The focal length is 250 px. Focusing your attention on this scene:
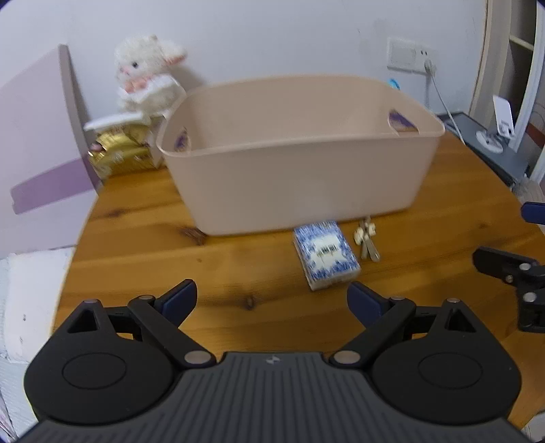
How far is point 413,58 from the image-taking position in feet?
1.681

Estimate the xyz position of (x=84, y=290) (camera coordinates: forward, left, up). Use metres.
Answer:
(0.241, 0.231, -0.084)

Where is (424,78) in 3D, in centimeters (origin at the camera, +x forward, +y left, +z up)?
(56.2, -44.7, 41.9)

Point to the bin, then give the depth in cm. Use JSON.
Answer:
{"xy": [300, 153], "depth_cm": 19.7}

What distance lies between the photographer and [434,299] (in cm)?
21.2

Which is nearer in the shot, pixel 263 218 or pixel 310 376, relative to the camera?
pixel 310 376

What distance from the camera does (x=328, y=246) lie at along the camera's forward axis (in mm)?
235

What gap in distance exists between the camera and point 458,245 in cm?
25.3

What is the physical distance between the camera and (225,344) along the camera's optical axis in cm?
20.3

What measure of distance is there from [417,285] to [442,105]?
722 millimetres

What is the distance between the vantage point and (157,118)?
404 mm

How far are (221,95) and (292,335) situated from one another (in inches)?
12.82

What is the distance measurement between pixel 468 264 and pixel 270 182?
0.250 metres

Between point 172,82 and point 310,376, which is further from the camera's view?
point 172,82

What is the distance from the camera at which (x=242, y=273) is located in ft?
0.833

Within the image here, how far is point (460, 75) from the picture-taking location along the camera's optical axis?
546 millimetres

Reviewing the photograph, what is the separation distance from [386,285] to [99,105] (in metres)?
0.706
